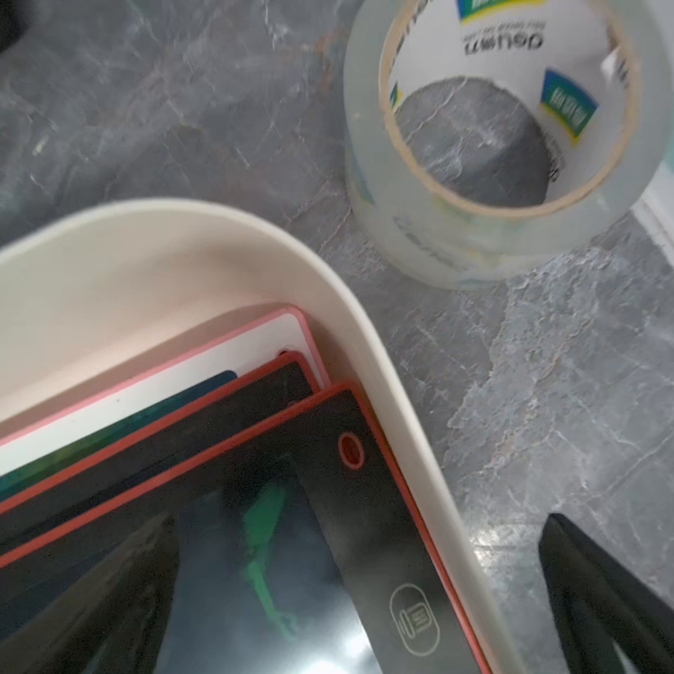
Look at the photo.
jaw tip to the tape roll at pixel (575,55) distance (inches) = 7
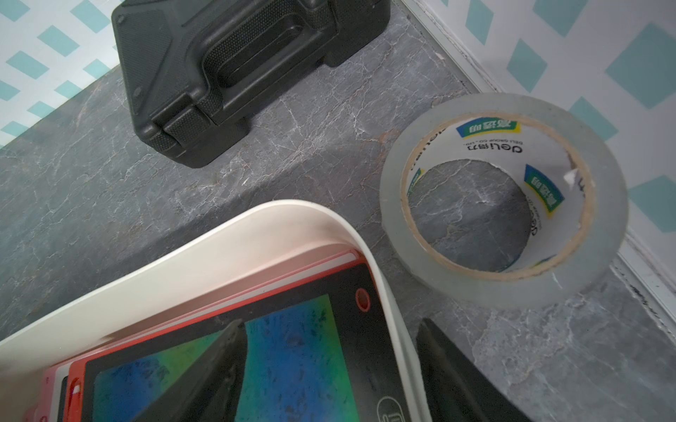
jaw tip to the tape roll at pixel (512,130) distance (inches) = 5
